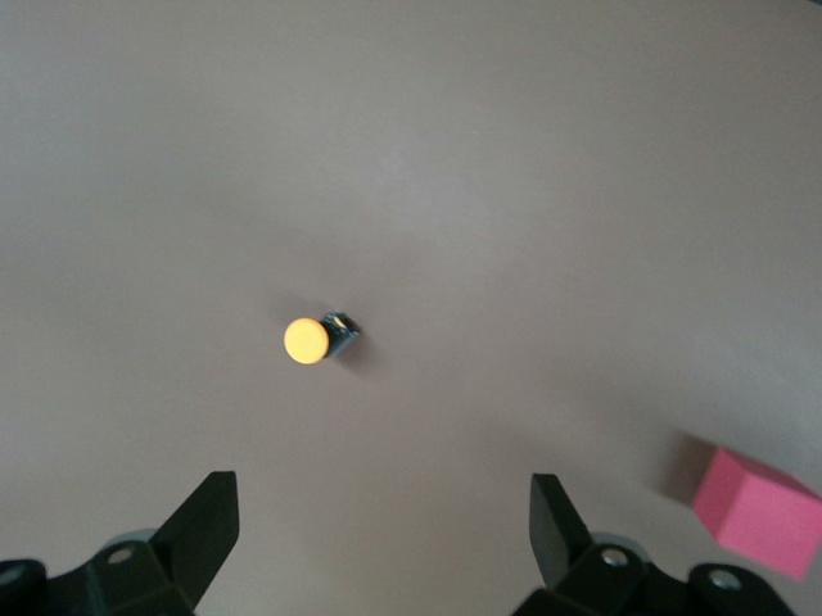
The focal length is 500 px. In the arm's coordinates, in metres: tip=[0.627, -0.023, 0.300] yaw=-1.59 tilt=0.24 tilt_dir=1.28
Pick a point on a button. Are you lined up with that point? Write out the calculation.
Button: pixel (319, 339)
Going straight down, the gripper lands at: (480, 370)
Gap right in the picture ≈ -0.125 m
Gap up in the picture ≈ 0.036 m
Picture right, in the arm's axes = (cos(yaw), sin(yaw)) = (cos(-1.59), sin(-1.59)) = (-0.019, -1.000)
Picture up, in the arm's axes = (-sin(yaw), cos(yaw)) = (1.000, -0.019)
Move = gap right × picture right + gap up × picture up = -0.125 × (-0.019, -1.000) + 0.036 × (1.000, -0.019) = (0.038, 0.124) m
New position = tip + move = (0.627, -0.023) + (0.038, 0.124) = (0.665, 0.101) m
Distance to move = √(0.038² + 0.124²) = 0.130 m
Lined up (within 0.02 m)? 0.130 ≥ 0.02, so no
